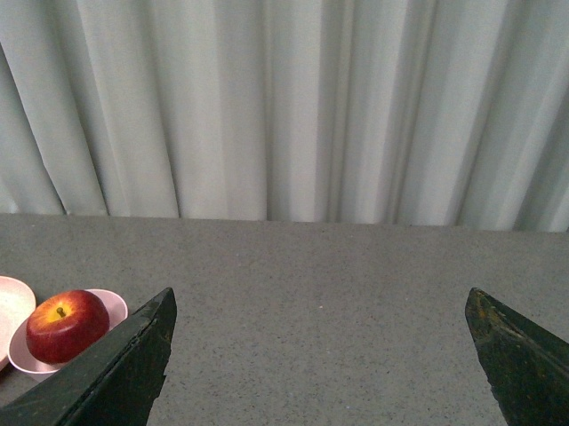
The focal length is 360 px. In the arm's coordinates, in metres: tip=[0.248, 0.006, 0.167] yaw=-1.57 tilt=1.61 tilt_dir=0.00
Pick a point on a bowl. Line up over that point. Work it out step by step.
Bowl: at (38, 370)
Spot straight below the gripper: below the image
Offset right in the image ≈ -0.285 m
Offset up in the image ≈ 0.183 m
Image right, in the arm's axes = (cos(yaw), sin(yaw)) = (cos(-1.57), sin(-1.57)) = (0.001, -1.000)
Image up, in the arm's axes = (-sin(yaw), cos(yaw)) = (1.000, 0.001)
Move = offset right × image right + offset up × image up = -0.285 × (0.001, -1.000) + 0.183 × (1.000, 0.001) = (0.183, 0.285) m
Goal = tip + move = (0.248, 0.006) + (0.183, 0.285) = (0.431, 0.291) m
Distance to move = √(0.183² + 0.285²) = 0.339 m
Lined up before moving (within 0.02 m)? 0.339 ≥ 0.02, so no
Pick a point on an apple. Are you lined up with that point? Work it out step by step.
Apple: at (69, 321)
Spot straight below the gripper: below the image
Offset right in the image ≈ -0.240 m
Offset up in the image ≈ 0.196 m
Image right, in the arm's axes = (cos(yaw), sin(yaw)) = (cos(-1.57), sin(-1.57)) = (0.001, -1.000)
Image up, in the arm's axes = (-sin(yaw), cos(yaw)) = (1.000, 0.001)
Move = offset right × image right + offset up × image up = -0.240 × (0.001, -1.000) + 0.196 × (1.000, 0.001) = (0.196, 0.240) m
Goal = tip + move = (0.248, 0.006) + (0.196, 0.240) = (0.444, 0.246) m
Distance to move = √(0.196² + 0.240²) = 0.310 m
Lined up (within 0.02 m)? 0.310 ≥ 0.02, so no
